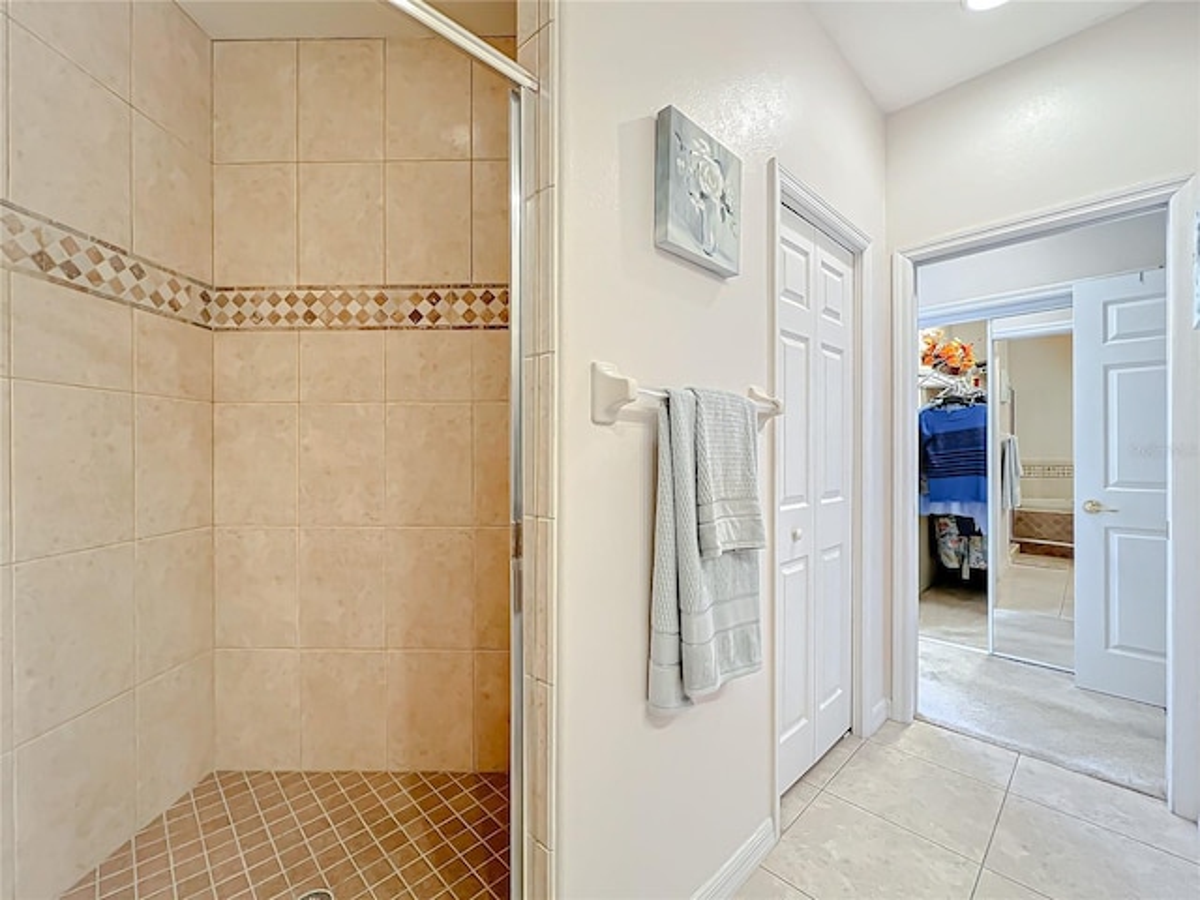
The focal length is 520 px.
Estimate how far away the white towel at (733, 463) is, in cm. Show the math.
Edges: (724, 392), (732, 553)
Actual size ≈ 37.6 cm
Size in pixels = √((732 - 724)² + (553 - 392)²) = 161 px
Depth = focal length × actual size / size in pixels = 520 × 37.6 / 161 = 121.4 cm
